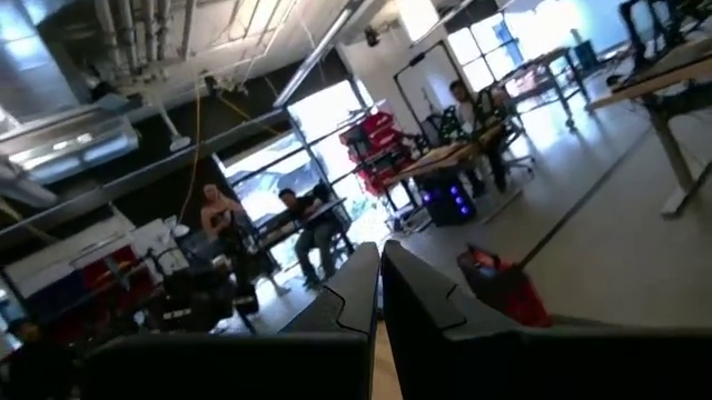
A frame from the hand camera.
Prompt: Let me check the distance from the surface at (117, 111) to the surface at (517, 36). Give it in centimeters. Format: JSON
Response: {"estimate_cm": 488}

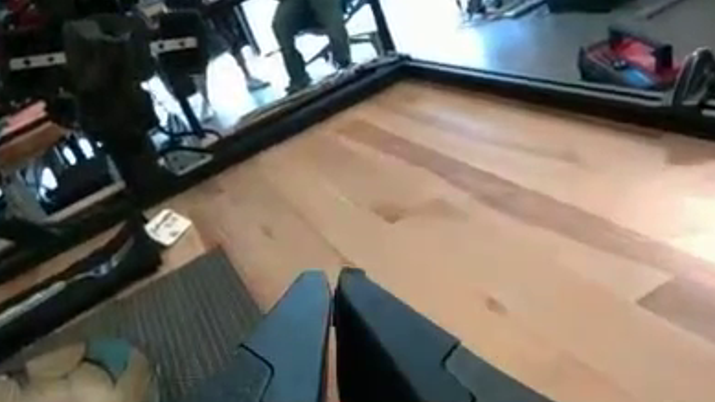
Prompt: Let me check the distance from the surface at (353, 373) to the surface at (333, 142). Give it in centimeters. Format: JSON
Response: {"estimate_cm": 61}

